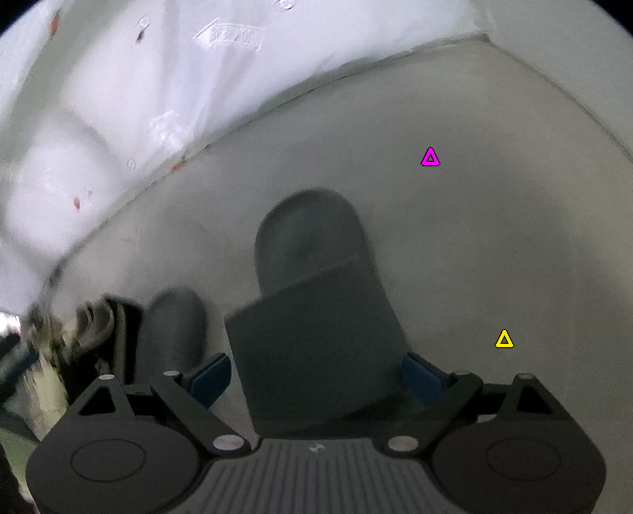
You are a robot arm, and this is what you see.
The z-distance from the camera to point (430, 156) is 29.0 cm.
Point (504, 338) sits 17.8 cm from the camera.
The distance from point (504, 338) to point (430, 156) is 21.4 cm.
